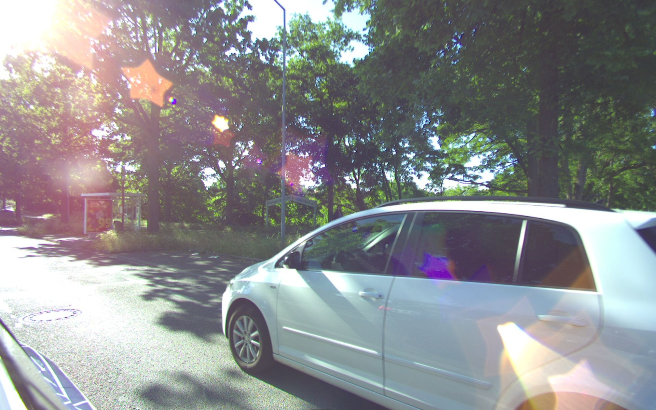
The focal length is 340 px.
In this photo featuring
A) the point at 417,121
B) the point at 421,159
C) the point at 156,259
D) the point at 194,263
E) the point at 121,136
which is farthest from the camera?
the point at 121,136

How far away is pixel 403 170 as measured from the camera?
1047 inches

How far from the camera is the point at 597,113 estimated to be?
6.62 m

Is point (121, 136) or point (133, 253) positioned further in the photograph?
point (121, 136)

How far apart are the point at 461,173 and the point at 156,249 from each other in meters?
17.4

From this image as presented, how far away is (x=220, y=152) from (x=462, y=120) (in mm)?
18141

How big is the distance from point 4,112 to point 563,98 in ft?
97.4

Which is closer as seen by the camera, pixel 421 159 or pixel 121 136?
pixel 421 159

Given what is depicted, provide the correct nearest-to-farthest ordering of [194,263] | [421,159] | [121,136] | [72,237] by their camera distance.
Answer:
[194,263] → [72,237] → [421,159] → [121,136]

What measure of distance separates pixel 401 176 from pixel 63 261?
18381 millimetres

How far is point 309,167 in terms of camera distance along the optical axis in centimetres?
1878

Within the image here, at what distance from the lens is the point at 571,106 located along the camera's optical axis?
4.82m

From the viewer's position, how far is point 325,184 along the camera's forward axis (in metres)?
22.0

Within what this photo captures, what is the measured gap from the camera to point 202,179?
32587 millimetres

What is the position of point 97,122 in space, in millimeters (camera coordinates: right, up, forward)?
(-10266, 3598, 15499)

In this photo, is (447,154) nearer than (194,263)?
No

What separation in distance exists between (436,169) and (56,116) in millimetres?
19174

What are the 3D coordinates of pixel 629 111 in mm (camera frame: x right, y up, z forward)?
(5484, 1612, 6098)

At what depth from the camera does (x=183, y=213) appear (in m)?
32.9

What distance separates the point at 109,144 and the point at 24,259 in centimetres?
1697

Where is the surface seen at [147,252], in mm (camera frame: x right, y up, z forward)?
(-6530, -1752, 12665)

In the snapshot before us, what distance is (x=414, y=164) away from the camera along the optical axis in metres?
25.6

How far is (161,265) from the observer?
9.85 meters
